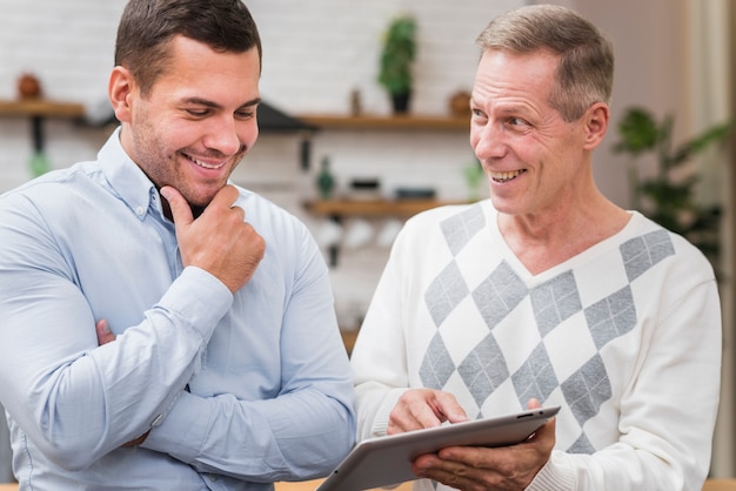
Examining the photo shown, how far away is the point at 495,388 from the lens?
6.14 ft

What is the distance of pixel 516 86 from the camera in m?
1.81

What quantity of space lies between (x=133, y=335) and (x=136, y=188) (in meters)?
0.29

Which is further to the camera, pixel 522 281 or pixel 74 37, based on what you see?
pixel 74 37

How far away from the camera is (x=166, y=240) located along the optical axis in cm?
162

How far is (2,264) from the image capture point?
1452mm

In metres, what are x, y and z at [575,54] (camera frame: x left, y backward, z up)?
(-0.39, -1.83, 0.36)

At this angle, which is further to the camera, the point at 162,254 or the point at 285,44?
the point at 285,44

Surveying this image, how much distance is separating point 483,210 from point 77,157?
11.3ft

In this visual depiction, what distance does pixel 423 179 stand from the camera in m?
5.48

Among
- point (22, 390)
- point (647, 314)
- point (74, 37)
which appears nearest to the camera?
point (22, 390)

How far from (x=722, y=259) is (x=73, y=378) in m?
4.09

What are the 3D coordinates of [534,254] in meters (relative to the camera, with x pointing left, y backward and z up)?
(-0.33, -1.93, -0.02)

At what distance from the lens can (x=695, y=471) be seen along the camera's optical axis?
1.71m

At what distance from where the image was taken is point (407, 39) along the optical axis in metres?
5.25

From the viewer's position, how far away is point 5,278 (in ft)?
4.75

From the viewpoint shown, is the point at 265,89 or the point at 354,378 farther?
the point at 265,89

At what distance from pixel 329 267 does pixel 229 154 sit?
377 cm

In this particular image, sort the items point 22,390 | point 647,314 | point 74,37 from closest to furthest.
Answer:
point 22,390 < point 647,314 < point 74,37

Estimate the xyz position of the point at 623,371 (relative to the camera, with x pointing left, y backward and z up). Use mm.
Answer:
(-464, -1770, -229)

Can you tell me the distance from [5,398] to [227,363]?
0.35 m

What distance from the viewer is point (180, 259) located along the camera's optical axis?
1.63 m

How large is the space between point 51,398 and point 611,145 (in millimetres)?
4278
